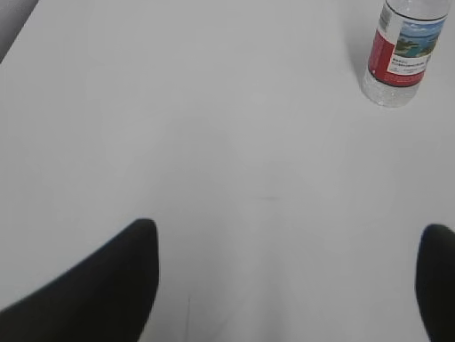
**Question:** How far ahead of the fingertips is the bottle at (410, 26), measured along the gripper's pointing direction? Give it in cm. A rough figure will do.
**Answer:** I'd say 32 cm.

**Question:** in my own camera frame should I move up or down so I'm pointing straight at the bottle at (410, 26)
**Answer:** Needs to go up.

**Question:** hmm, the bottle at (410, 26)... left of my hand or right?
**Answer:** Confirmed: right.

